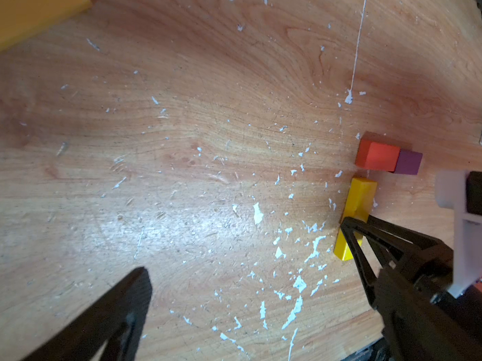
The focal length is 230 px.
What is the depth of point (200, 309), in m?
0.196
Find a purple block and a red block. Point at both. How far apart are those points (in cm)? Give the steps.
Purple block: pixel (408, 162), depth: about 29.3 cm
Red block: pixel (376, 155), depth: about 25.6 cm
Difference across the image: about 6.0 cm
Depth difference = 29.3 - 25.6 = 3.7 cm
Distance = sqrt(difference across the image^2 + depth difference^2) = sqrt(6.0^2 + 3.7^2) = 7.0 cm
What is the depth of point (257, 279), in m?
0.223
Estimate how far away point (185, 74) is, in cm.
15.0
